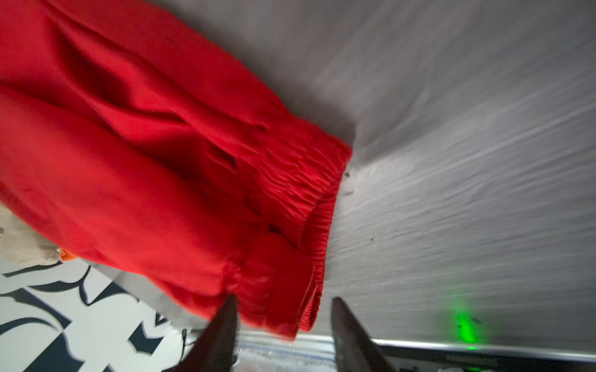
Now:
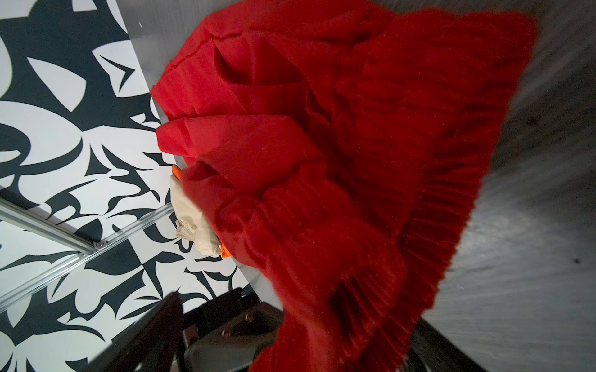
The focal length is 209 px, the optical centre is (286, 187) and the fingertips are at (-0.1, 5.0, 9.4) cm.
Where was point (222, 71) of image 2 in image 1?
[60, 55]
